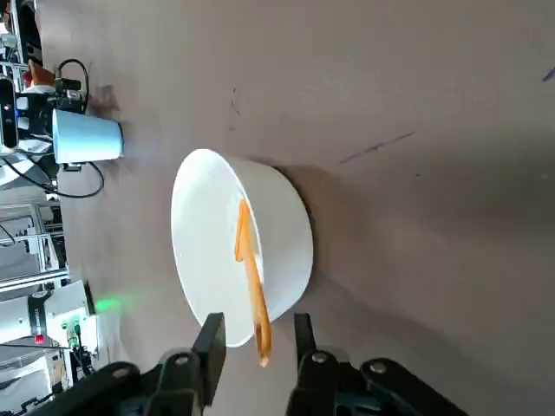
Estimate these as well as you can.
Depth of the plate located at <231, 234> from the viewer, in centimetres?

25cm

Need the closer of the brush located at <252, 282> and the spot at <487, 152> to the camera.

The spot at <487, 152>

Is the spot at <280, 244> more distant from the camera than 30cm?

No

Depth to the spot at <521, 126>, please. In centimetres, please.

11cm

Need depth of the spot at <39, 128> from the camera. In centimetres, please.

53cm

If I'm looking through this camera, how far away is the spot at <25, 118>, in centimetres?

52cm

